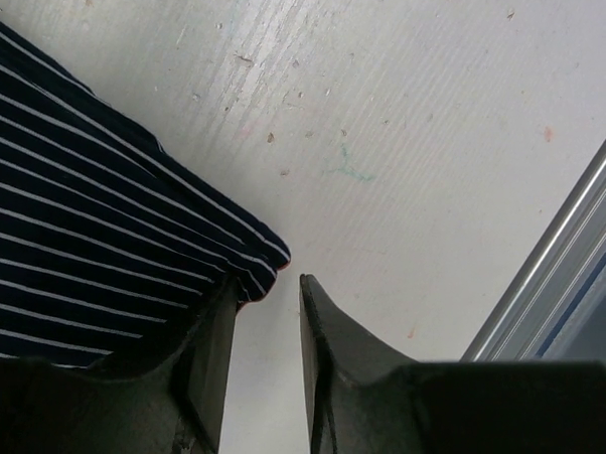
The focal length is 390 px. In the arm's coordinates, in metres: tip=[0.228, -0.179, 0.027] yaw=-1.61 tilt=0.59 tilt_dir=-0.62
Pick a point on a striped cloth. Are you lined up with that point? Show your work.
Striped cloth: pixel (93, 238)
Spot straight below the gripper: (256, 260)
Gap right in the image: about -0.059 m
Gap up in the image: about 0.019 m
Image right, in the arm's axes = (cos(yaw), sin(yaw)) = (cos(-1.61), sin(-1.61)) = (-0.039, -0.999)
Image up, in the arm's axes = (-sin(yaw), cos(yaw)) = (0.999, -0.039)
Move = gap right * image right + gap up * image up = -0.059 * (-0.039, -0.999) + 0.019 * (0.999, -0.039) = (0.021, 0.058) m
Target = tip + move = (0.228, -0.179) + (0.021, 0.058) = (0.249, -0.121) m
Length of the move = sqrt(0.021^2 + 0.058^2) = 0.062 m
Lined up (within 0.02 m)? 0.062 >= 0.02, so no
